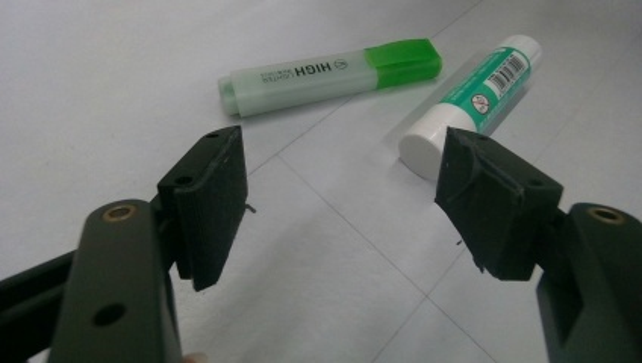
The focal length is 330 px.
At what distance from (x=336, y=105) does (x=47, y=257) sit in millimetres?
147

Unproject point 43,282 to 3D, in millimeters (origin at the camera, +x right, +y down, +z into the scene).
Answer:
(-56, 20, 65)

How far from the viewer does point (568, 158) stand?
166 millimetres

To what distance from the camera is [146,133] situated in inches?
6.44

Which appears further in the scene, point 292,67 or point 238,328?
point 292,67

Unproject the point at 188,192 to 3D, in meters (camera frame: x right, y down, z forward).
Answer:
(-0.030, 0.003, 0.074)

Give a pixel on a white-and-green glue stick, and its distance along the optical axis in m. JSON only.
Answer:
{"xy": [471, 106], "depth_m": 0.148}

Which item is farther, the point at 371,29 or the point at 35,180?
the point at 371,29

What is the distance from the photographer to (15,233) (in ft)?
0.450

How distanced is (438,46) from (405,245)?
5.22 inches

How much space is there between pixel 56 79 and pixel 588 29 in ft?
1.075

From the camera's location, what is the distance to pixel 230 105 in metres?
0.163

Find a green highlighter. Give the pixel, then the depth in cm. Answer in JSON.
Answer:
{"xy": [329, 77], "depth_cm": 17.0}

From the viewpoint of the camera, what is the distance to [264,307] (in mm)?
127

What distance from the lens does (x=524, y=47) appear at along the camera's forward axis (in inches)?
6.62

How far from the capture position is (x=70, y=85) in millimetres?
176

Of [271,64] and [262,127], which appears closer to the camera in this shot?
[262,127]

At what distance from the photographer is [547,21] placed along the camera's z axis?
21.9 cm

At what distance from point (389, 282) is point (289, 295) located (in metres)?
0.041
